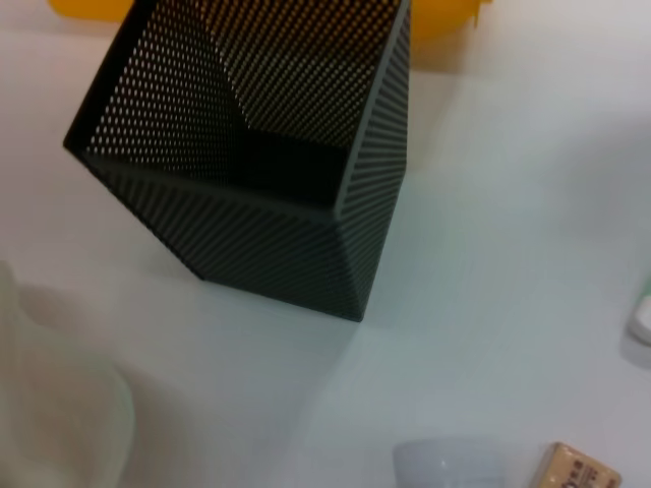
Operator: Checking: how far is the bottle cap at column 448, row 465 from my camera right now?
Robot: 21.7 cm
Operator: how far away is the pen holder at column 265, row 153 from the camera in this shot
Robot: 26.8 cm
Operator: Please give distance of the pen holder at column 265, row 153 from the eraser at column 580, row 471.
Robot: 17.0 cm
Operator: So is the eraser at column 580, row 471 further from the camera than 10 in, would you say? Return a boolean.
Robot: false
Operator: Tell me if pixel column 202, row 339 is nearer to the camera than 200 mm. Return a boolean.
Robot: false
